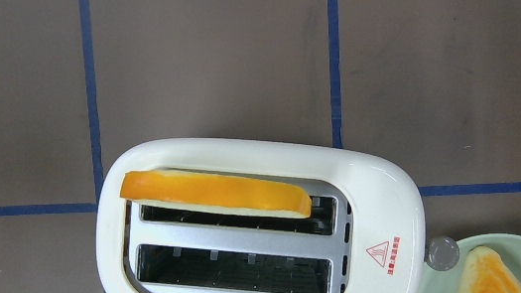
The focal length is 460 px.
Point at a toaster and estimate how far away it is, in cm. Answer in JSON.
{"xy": [333, 272], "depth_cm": 31.0}
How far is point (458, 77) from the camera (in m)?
0.449
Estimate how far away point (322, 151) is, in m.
0.308
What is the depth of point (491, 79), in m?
0.448
